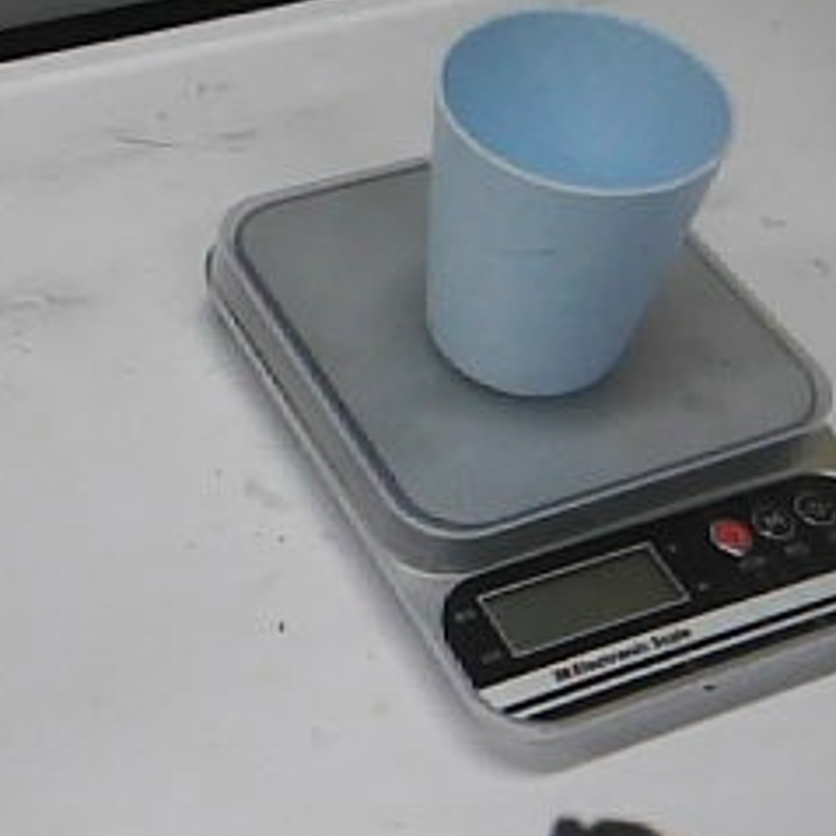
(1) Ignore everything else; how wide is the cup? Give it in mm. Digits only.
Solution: 65
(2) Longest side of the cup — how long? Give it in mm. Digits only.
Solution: 101
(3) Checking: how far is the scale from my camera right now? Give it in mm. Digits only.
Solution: 464
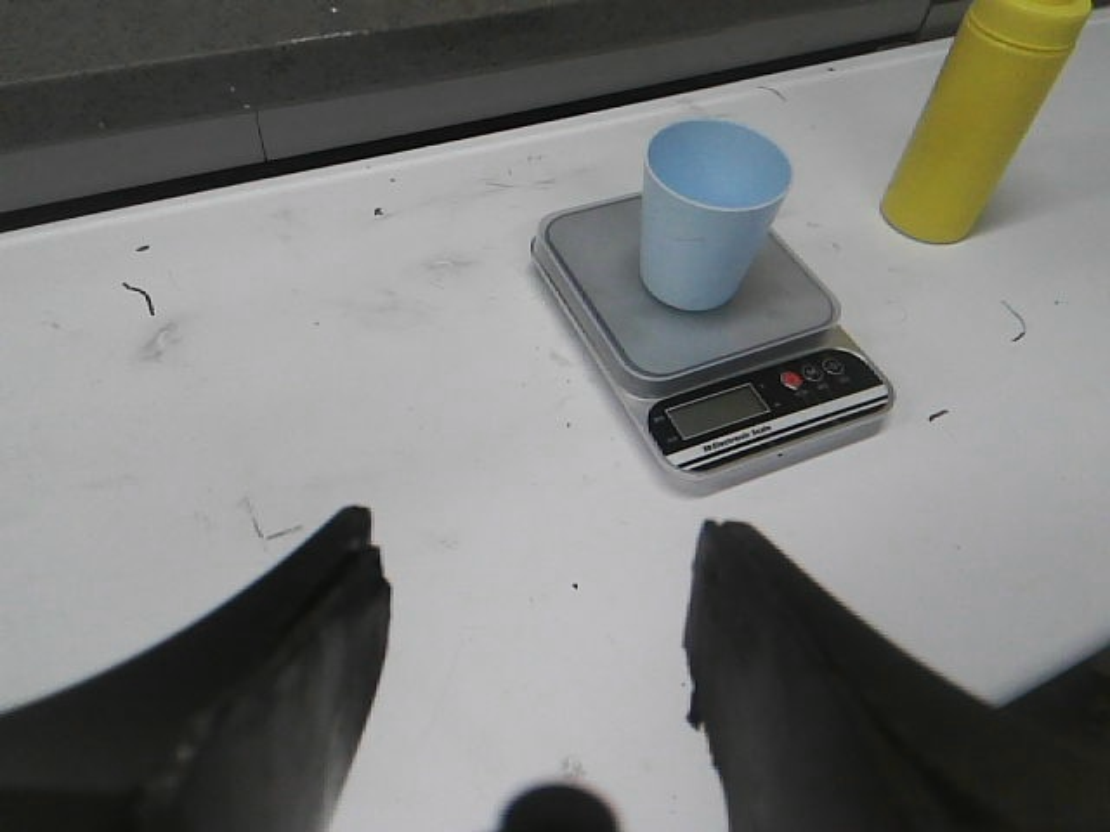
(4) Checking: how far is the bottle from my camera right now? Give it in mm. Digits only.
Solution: 486
